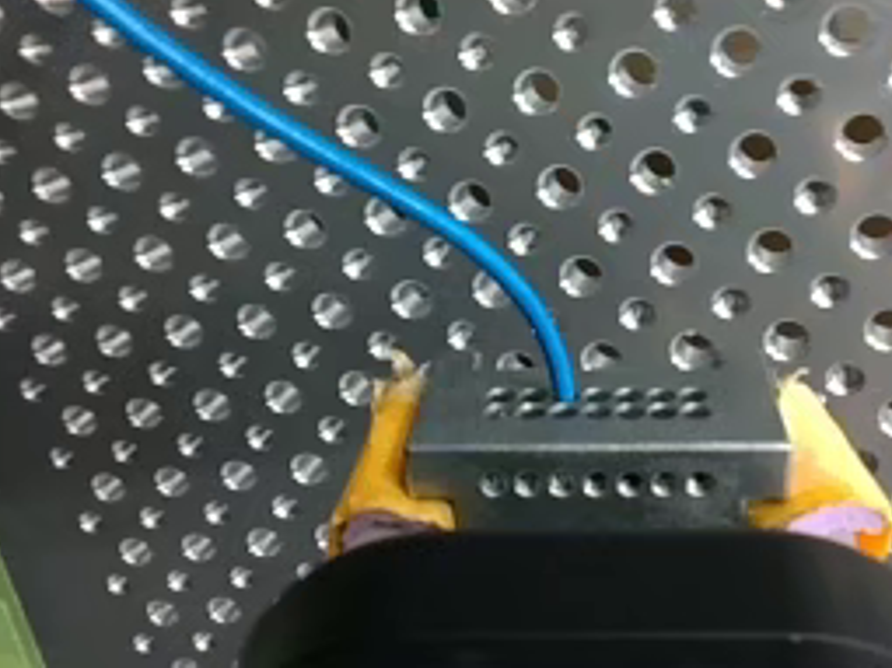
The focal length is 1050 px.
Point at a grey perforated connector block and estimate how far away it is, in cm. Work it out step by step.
Pixel: (652, 456)
Edges: (414, 443), (788, 447)
Apparent size = √((788 − 414)² + (447 − 443)²) = 374 px
Physical size ≈ 4.0 cm
Depth = focal length × physical size ÷ apparent size = 1050 × 4.0 ÷ 374 = 11.2 cm
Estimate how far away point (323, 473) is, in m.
0.261
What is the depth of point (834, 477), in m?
0.114
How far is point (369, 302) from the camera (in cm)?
23.7
